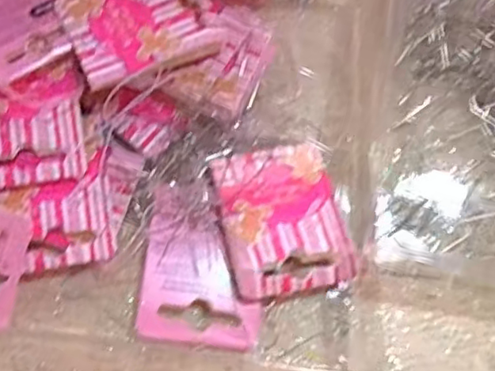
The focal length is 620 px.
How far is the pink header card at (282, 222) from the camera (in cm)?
23.6
